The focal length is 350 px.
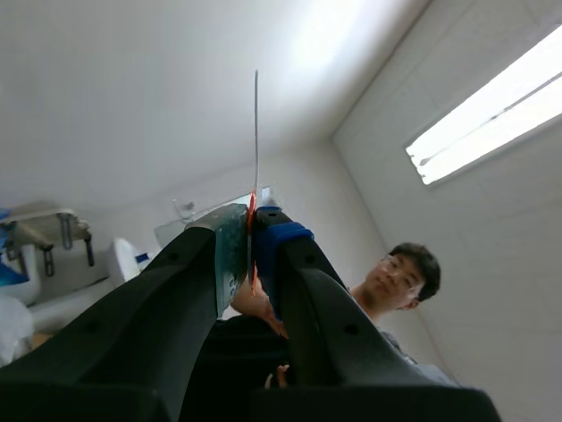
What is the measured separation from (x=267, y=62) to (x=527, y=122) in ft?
3.54

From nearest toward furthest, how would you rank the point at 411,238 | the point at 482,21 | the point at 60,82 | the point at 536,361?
the point at 60,82 → the point at 482,21 → the point at 536,361 → the point at 411,238

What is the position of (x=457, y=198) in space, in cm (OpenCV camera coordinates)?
(93.2, -6.8, 182.0)

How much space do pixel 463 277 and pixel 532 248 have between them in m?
0.52

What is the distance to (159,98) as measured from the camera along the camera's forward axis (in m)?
1.41

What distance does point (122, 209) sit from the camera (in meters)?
2.38

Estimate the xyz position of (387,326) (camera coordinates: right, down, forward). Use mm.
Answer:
(756, 822, 2471)

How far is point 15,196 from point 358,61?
1.79 meters

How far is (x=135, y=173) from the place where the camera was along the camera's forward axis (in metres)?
1.96

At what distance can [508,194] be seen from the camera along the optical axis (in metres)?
1.54

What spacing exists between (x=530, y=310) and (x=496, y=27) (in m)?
1.30

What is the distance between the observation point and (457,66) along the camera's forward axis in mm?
1534

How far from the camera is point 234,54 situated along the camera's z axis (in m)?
1.34

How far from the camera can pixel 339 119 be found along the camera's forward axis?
95.41 inches

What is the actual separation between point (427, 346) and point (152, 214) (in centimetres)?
216.6

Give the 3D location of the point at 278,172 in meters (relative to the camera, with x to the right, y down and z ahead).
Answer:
(-0.019, -0.292, 2.632)

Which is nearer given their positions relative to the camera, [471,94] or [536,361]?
[471,94]

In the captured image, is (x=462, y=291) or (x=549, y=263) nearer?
(x=549, y=263)

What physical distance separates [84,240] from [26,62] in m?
1.46

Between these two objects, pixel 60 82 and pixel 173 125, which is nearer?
pixel 60 82

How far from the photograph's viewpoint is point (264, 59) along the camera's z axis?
4.714ft

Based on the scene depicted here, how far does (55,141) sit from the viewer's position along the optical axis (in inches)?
54.94

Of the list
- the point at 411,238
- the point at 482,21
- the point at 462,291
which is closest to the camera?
the point at 482,21
